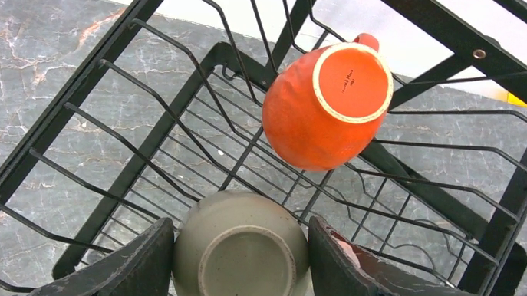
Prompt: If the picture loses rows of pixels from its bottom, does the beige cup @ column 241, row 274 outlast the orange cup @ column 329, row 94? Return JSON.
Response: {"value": "no"}

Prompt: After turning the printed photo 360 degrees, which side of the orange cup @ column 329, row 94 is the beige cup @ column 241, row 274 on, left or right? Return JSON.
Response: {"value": "left"}

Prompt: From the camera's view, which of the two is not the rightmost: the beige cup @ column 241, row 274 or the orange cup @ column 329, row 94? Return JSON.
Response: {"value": "the beige cup"}

